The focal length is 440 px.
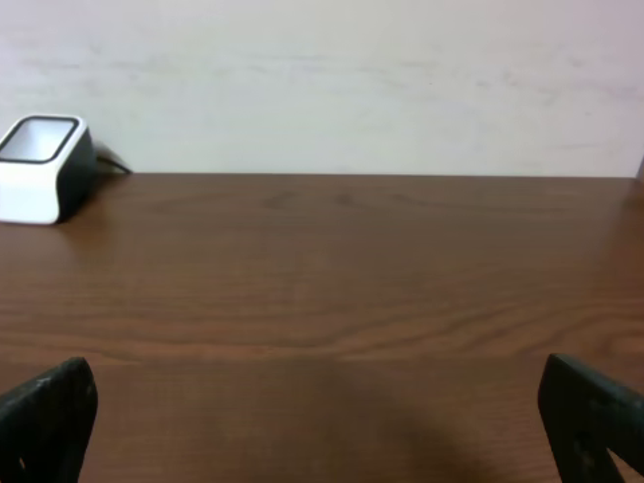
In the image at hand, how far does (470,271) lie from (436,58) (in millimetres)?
282

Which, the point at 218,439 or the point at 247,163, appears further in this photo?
the point at 247,163

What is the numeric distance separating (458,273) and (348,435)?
212mm

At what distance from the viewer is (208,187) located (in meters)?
0.557

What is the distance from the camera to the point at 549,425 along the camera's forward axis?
3.64 inches

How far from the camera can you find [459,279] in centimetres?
41.3

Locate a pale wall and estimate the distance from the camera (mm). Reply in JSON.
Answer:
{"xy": [315, 67], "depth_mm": 536}

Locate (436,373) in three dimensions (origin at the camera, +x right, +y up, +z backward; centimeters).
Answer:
(8.2, -9.4, -31.3)

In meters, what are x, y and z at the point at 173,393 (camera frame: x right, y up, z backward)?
(-0.099, -0.101, -0.286)

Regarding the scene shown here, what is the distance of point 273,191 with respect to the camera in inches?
21.96

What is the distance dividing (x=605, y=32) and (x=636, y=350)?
1.357 feet

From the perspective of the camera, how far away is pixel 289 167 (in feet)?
1.966

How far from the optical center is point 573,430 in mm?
85

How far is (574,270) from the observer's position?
0.437 metres

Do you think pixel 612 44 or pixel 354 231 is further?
pixel 612 44

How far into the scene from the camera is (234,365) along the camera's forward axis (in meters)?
0.310

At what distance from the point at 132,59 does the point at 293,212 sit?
0.268 meters

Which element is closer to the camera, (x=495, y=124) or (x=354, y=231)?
(x=354, y=231)
